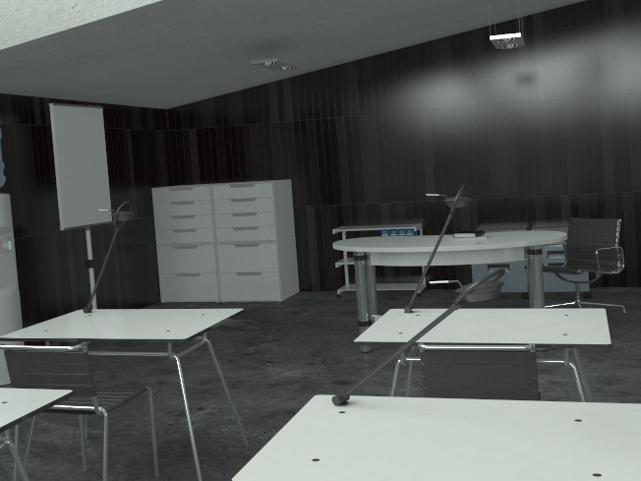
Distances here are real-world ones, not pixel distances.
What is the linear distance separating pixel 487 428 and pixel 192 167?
7.30 metres

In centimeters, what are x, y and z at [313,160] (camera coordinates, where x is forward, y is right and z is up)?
(881, -8, 81)

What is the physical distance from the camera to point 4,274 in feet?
18.6

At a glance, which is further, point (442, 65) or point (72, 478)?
point (442, 65)

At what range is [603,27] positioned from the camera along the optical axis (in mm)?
7991

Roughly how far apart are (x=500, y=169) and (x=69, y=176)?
13.3 ft

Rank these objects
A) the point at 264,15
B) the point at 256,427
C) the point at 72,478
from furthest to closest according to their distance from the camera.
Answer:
the point at 264,15 → the point at 256,427 → the point at 72,478

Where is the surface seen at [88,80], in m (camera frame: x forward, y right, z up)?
(6.62, -1.79, 1.24)

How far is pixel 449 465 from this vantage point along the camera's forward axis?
1.95m

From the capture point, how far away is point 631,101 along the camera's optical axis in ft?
26.2

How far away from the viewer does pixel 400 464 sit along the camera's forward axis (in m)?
1.97

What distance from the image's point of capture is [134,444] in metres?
4.30

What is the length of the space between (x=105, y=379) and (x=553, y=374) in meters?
2.80

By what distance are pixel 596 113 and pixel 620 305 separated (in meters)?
2.01

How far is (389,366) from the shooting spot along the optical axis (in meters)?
5.64

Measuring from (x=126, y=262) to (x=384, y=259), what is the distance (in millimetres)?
3234

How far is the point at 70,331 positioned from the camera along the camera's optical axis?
3.77m

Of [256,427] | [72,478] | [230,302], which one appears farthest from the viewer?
[230,302]

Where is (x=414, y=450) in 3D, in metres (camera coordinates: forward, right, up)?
(2.05, 0.21, -0.48)

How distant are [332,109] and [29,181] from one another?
10.7 feet

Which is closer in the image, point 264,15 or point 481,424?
point 481,424

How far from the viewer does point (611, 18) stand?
797 centimetres

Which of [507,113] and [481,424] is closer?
[481,424]
